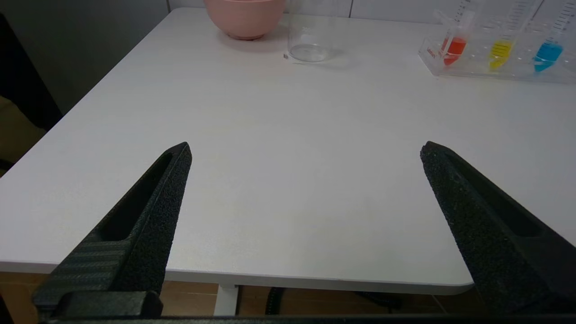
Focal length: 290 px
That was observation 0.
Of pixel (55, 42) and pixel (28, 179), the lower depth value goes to pixel (28, 179).
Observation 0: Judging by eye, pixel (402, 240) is twenty-five centimetres from the camera.
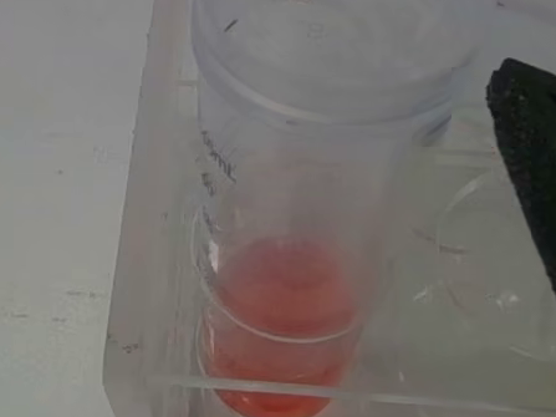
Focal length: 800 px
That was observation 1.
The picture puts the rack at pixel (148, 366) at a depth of nineteen centimetres.
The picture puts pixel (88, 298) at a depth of twenty centimetres.
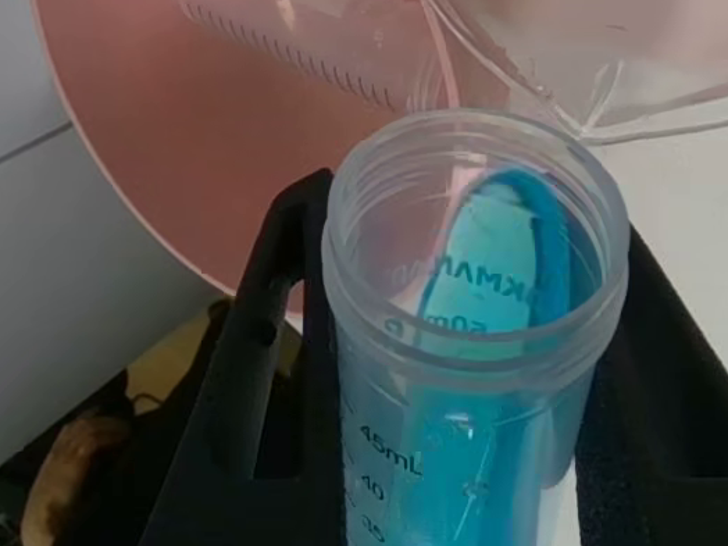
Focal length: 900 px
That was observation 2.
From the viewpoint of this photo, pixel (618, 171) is twenty-seven centimetres away.
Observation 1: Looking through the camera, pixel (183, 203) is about twenty-one centimetres away.
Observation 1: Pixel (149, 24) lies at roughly twenty-four centimetres from the camera.
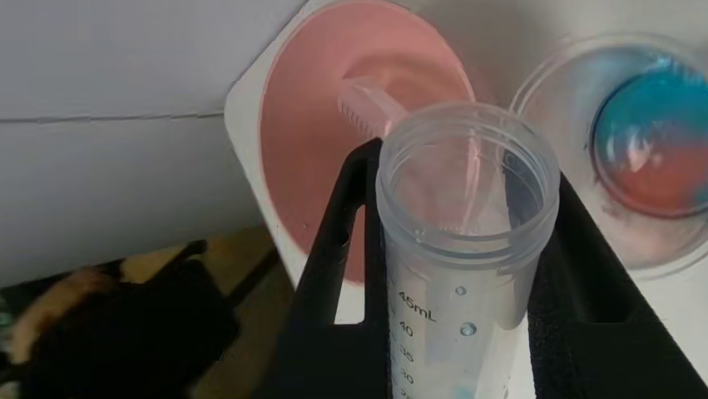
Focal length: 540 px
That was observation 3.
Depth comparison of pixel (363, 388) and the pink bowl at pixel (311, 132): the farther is the pink bowl at pixel (311, 132).
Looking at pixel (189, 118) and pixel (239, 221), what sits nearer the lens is pixel (189, 118).
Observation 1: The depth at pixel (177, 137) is twenty-two centimetres.
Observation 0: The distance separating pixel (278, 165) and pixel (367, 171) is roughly nine centimetres.
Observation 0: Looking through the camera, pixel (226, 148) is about thirty-two centimetres away.
